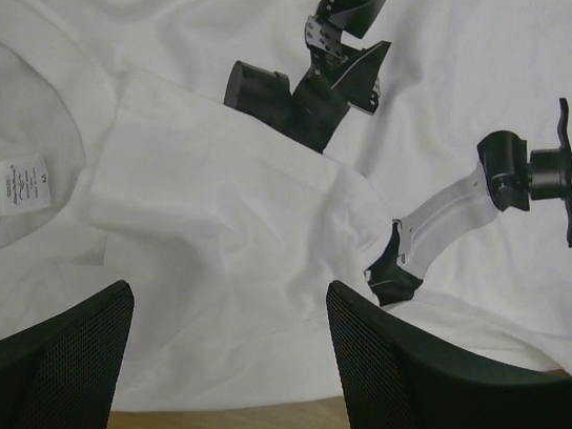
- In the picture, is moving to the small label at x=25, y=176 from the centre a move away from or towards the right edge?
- Away from.
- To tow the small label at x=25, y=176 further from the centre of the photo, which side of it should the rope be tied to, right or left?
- Left.
